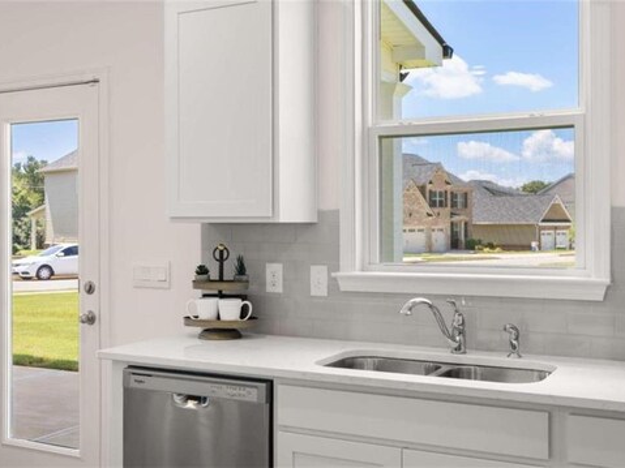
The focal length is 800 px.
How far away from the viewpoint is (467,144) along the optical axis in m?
2.99

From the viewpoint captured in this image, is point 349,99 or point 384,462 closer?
point 384,462

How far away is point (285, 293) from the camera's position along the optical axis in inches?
127

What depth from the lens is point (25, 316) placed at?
3939mm

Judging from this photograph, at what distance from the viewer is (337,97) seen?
3.10 metres

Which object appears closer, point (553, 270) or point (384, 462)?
point (384, 462)

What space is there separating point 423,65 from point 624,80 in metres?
0.77

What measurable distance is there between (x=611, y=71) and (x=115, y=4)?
2.18 metres

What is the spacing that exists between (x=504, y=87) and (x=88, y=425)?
93.6 inches

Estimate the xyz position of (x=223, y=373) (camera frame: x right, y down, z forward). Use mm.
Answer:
(-291, 458, 2618)

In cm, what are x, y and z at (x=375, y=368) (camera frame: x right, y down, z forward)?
(23, 48, 287)

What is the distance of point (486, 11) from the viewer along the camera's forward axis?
2976 millimetres

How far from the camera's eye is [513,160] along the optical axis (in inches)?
114

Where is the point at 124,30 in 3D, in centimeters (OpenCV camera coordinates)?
(-84, -91, 359)

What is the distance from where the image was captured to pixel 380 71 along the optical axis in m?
3.14

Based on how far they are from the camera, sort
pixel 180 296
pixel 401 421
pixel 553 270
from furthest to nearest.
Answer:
pixel 180 296
pixel 553 270
pixel 401 421

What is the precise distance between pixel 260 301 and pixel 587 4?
1668 mm

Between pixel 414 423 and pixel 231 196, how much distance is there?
3.68ft

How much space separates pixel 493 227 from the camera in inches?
117

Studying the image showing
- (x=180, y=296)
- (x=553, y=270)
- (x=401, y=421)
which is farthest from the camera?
(x=180, y=296)

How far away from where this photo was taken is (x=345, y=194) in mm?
3075

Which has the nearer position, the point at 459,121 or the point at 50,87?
the point at 459,121

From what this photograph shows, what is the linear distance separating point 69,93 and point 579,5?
228cm
